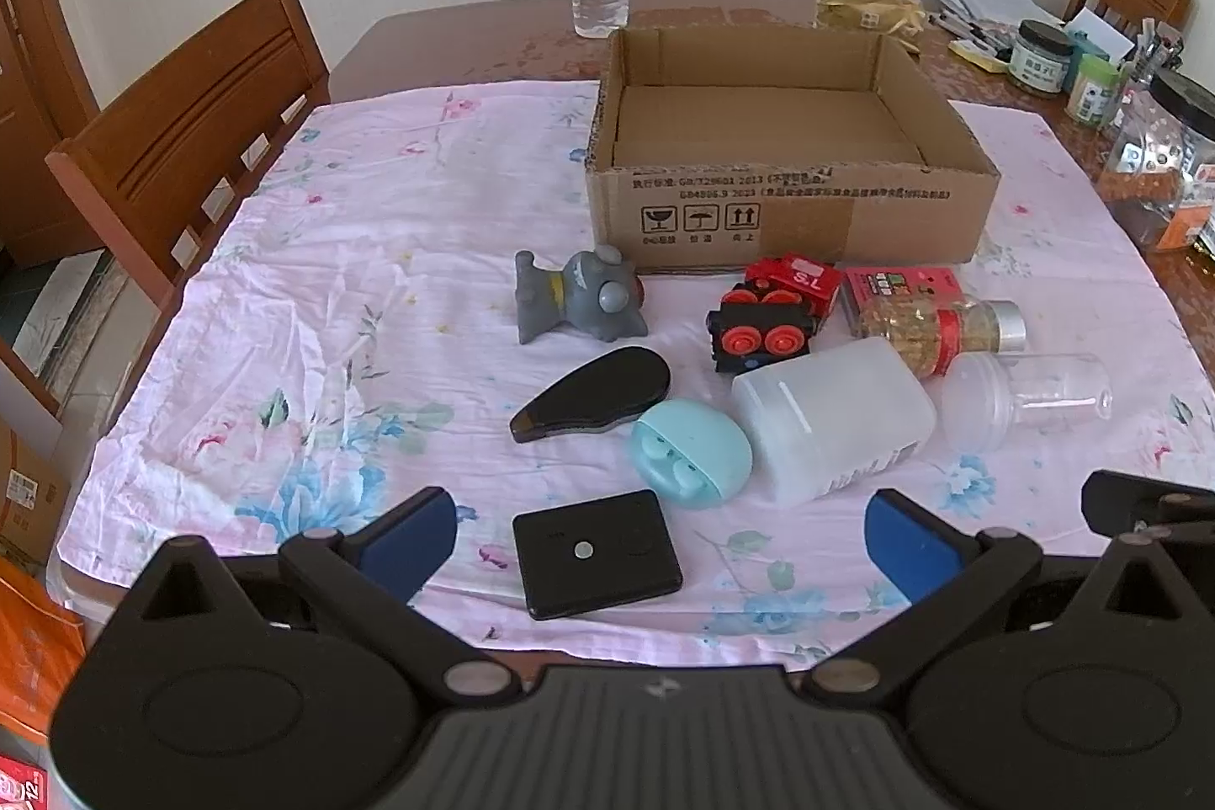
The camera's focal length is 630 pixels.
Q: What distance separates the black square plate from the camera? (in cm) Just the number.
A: 25.9
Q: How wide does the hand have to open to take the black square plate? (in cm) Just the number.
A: 6.7
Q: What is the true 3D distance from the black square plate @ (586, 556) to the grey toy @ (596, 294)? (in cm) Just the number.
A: 13.8
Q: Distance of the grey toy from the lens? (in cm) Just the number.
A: 33.0
